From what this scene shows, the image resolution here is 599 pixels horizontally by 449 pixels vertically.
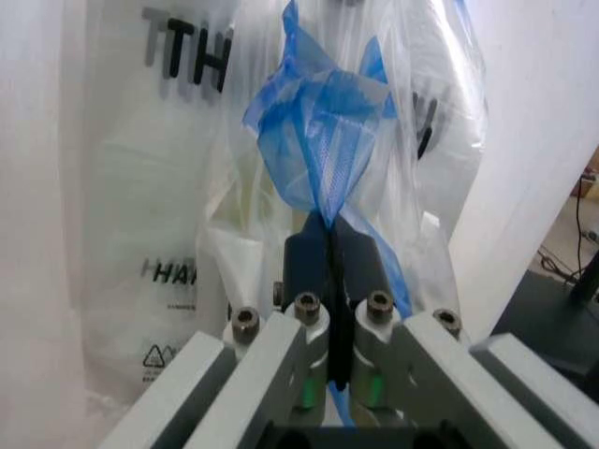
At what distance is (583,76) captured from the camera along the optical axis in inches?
15.78

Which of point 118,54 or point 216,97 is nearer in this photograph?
point 118,54

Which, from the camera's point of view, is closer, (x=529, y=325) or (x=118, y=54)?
(x=118, y=54)

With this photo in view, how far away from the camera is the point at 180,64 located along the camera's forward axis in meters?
0.21

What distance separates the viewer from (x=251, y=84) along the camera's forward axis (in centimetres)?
23.0

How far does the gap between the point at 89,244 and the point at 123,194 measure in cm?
3.9

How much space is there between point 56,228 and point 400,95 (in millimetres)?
306

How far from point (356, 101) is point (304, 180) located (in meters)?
0.03

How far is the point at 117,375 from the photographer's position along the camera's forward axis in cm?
27.1

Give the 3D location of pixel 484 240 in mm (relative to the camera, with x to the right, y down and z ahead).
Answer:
(286, 17, 471)

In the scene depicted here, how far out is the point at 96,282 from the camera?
0.24m

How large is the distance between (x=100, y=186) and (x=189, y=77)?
3.37 inches

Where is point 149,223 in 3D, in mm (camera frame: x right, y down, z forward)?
(-119, -2, 241)

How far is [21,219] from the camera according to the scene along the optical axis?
0.24 metres

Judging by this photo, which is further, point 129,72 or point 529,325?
point 529,325

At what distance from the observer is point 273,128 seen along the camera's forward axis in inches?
5.01

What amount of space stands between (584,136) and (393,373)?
1.838 feet

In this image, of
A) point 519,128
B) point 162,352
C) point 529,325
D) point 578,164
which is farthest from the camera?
point 529,325

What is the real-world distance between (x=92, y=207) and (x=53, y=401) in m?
0.21

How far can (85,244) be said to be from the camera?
22.5 cm

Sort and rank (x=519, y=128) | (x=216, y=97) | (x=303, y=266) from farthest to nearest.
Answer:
(x=519, y=128)
(x=216, y=97)
(x=303, y=266)

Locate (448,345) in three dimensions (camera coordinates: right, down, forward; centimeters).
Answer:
(3.4, 2.1, 6.9)

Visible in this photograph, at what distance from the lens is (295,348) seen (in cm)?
7.6
